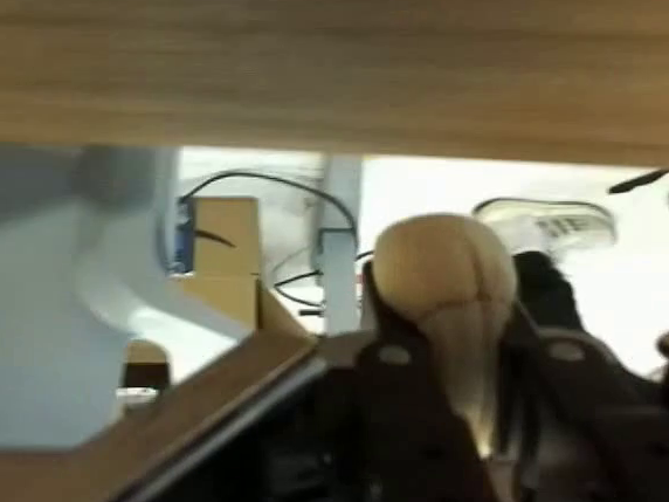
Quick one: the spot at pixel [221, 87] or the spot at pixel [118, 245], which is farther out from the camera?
The spot at pixel [118, 245]

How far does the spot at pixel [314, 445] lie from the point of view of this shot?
Approx. 4.7 inches

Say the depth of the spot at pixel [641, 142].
Approx. 10.2 inches

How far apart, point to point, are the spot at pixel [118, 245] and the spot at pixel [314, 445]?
Approx. 15.4 inches

